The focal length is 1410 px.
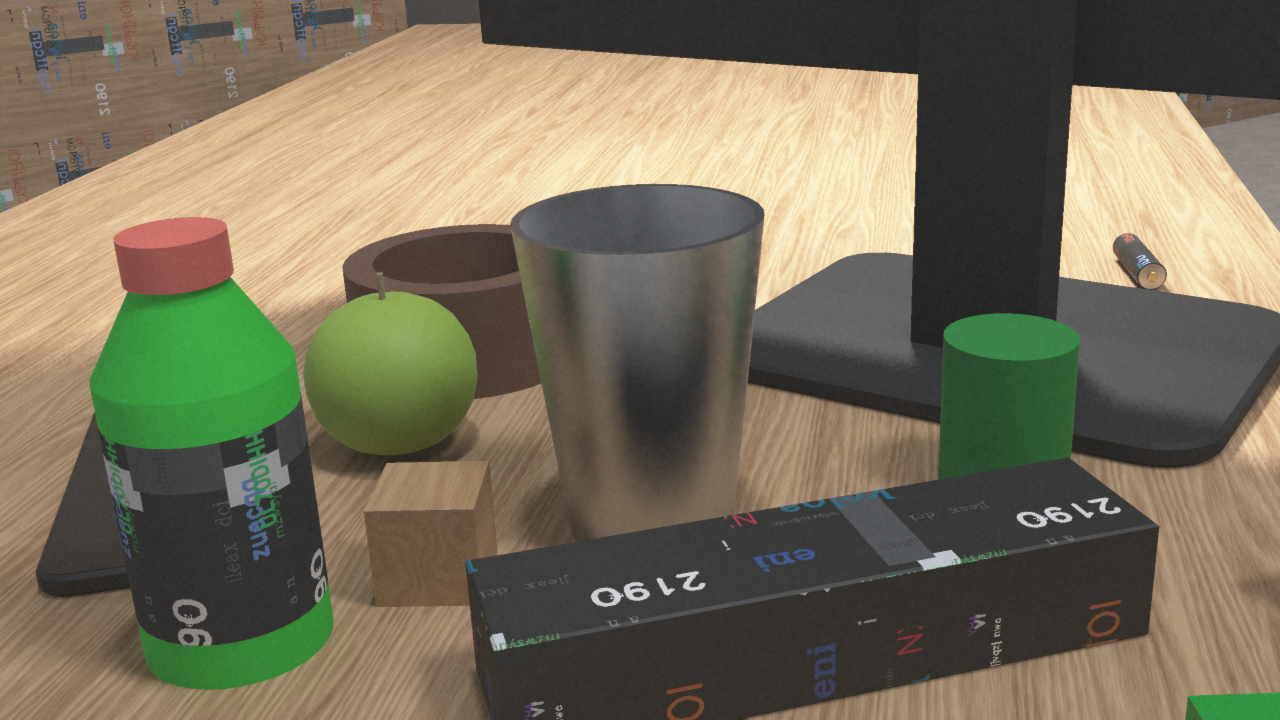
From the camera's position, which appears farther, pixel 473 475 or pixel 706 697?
pixel 473 475

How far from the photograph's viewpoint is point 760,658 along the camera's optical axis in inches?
14.88

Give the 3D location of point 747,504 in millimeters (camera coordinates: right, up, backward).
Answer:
(38, -51, -500)

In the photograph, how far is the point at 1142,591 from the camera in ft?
1.331

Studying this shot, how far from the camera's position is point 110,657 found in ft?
1.400

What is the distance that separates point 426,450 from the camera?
55.4 centimetres

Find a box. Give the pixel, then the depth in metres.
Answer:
(812,599), 0.376 metres

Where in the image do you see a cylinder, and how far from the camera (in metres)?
(1006, 393), 0.473 metres

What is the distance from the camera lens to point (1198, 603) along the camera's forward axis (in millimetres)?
428

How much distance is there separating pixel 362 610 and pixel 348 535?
0.052m

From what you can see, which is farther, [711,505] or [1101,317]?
[1101,317]

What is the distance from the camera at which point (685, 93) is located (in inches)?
47.25

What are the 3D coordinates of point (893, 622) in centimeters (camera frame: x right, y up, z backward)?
(6.9, -7.2, -38.6)

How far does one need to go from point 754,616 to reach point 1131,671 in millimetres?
112

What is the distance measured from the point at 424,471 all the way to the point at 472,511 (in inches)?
1.32

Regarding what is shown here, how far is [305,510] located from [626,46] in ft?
1.124

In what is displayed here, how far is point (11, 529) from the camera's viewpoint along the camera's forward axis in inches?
19.98

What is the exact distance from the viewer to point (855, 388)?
0.572 m

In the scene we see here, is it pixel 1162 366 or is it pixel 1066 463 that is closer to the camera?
pixel 1066 463
